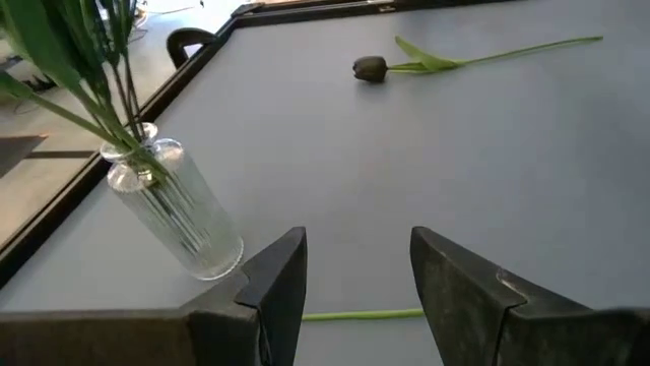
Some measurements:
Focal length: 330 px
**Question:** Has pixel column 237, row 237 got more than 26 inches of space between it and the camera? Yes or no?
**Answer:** No

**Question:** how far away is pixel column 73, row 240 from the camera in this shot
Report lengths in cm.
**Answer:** 33.4 centimeters

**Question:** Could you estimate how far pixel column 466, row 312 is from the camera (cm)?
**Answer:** 7.1 centimeters

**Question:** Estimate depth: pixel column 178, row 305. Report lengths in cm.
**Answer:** 26.3 centimeters

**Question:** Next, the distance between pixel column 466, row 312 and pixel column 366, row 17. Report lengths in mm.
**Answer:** 645 millimeters

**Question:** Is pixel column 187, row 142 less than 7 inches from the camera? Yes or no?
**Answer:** No

